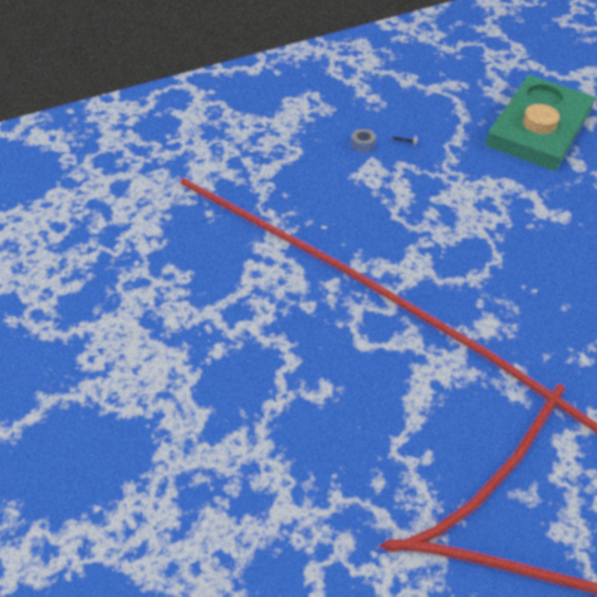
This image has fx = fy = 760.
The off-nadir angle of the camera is 40 degrees.
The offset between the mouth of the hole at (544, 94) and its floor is 0.005 meters.
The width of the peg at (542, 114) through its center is 0.024 meters.
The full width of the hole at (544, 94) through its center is 0.027 meters.
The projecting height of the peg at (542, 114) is 0.008 meters.
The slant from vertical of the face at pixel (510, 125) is 90 degrees.
